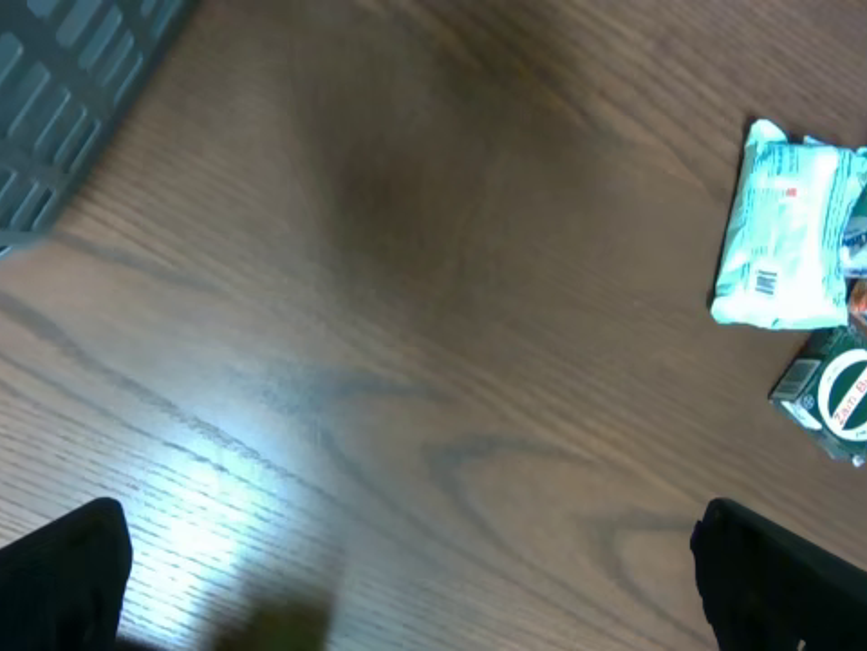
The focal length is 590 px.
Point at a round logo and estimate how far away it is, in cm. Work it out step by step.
Pixel: (858, 380)
Opposite edges: (857, 349), (857, 440)
Size in pixels = 440 - 349 = 91 px
Actual size ≈ 5.6 cm
Depth = focal length · actual size / size in pixels = 590 · 5.6 / 91 = 36.3 cm
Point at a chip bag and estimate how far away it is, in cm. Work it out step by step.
Pixel: (783, 292)
Opposite edges: (776, 327), (809, 142)
Size in pixels = √((809 - 776)² + (327 - 142)²) = 188 px
Actual size ≈ 11.0 cm
Depth = focal length · actual size / size in pixels = 590 · 11.0 / 188 = 34.5 cm
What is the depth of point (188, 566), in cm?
32.3
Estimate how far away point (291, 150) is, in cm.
32.6
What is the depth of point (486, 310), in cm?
34.5
